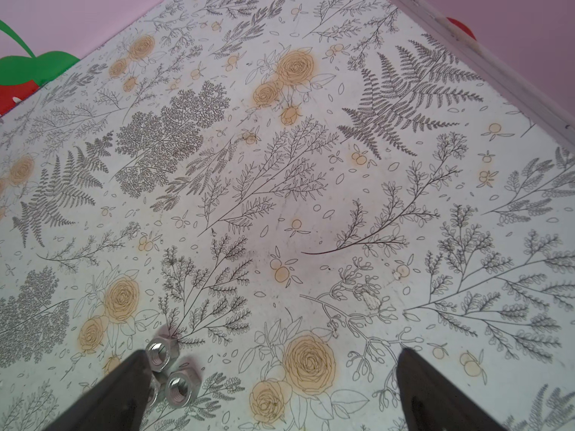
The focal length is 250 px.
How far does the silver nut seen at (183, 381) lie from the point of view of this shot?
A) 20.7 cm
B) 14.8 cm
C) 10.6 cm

A)

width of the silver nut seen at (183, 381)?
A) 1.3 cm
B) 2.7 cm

B)

